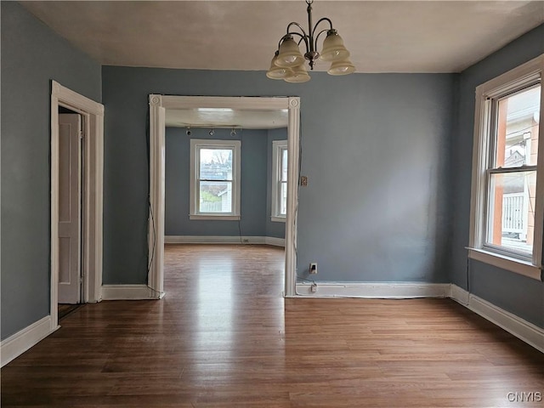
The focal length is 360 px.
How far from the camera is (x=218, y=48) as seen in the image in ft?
11.1

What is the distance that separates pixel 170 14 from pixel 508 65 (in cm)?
293

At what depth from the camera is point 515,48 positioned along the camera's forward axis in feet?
10.3

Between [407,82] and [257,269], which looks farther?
[257,269]

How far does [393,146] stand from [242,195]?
4.54m

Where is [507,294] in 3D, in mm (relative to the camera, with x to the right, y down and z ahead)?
(2103, 807, 3213)

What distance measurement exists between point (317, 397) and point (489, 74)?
3.32 m

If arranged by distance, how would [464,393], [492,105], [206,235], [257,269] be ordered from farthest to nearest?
1. [206,235]
2. [257,269]
3. [492,105]
4. [464,393]

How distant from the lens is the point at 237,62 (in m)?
3.74

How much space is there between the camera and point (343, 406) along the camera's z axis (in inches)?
81.1

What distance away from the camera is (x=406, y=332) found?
312cm

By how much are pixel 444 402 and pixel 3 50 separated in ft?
11.9

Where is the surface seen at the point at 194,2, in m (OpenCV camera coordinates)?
(-0.55, -1.42, 2.55)

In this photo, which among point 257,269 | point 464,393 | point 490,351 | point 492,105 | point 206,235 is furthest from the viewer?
point 206,235

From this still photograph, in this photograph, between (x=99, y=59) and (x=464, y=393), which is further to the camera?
(x=99, y=59)

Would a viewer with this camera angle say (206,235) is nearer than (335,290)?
No

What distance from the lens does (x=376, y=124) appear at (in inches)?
160

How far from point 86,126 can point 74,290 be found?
5.67 feet

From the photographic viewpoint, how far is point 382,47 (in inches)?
131

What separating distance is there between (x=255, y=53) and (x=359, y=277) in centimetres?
265

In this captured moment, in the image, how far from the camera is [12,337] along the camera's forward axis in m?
2.59

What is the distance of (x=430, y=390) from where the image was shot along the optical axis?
7.32ft

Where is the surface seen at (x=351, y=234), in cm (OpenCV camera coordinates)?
(91, 34, 411)
